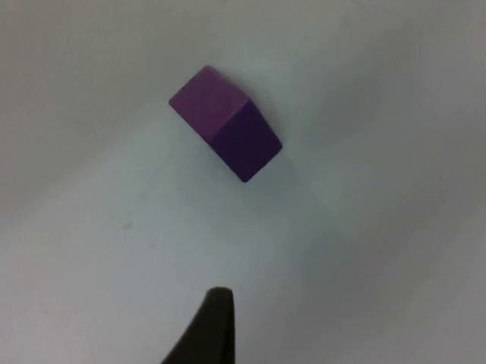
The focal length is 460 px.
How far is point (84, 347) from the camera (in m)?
0.238
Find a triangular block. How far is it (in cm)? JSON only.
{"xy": [225, 123], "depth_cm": 20.5}
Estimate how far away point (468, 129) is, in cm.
25.1
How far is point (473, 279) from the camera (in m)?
0.256
